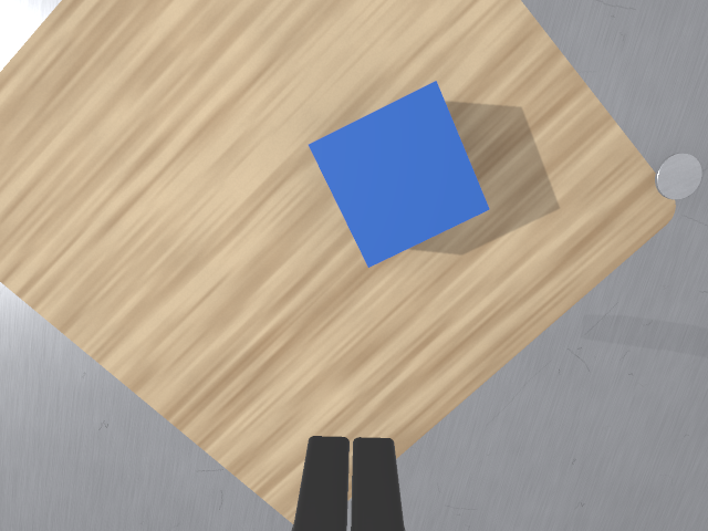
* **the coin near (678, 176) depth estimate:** 22.9 cm
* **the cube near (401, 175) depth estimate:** 17.4 cm
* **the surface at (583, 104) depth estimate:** 22.1 cm
